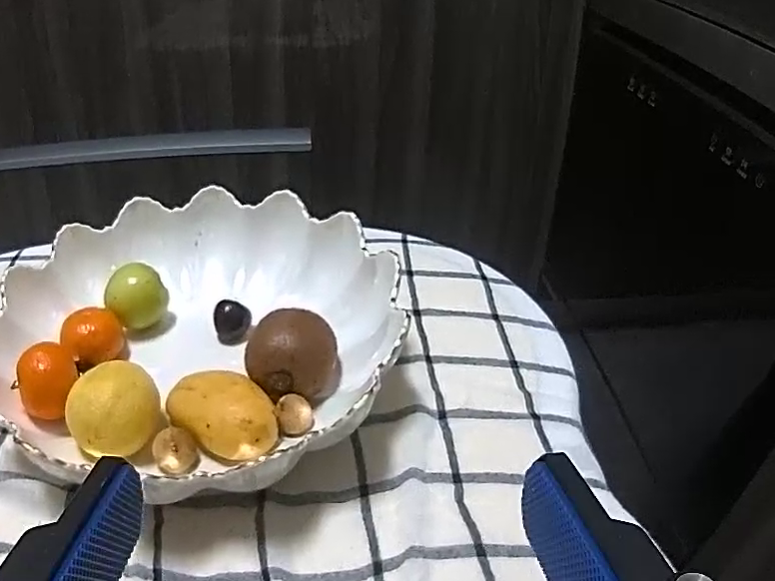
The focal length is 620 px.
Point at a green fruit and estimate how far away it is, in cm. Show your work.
Position in the image: (135, 294)
Edges: (113, 270), (162, 323)
Apparent span = sqrt((162 - 113)^2 + (323 - 270)^2) = 72 px
Real span: about 5.3 cm
Depth = focal length * real span / apparent span = 620 * 5.3 / 72 = 45.6 cm
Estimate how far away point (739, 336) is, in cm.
50.3
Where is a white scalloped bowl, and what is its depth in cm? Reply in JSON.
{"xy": [223, 235], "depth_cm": 50.1}
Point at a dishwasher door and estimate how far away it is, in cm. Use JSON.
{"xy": [722, 190], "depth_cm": 51.6}
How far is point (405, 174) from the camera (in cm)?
98.1
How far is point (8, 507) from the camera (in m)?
0.33
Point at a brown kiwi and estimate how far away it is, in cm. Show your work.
Position in the image: (293, 354)
Edges: (244, 347), (341, 362)
Apparent span = sqrt((341 - 244)^2 + (362 - 347)^2) = 98 px
Real span: about 6.1 cm
Depth = focal length * real span / apparent span = 620 * 6.1 / 98 = 38.6 cm
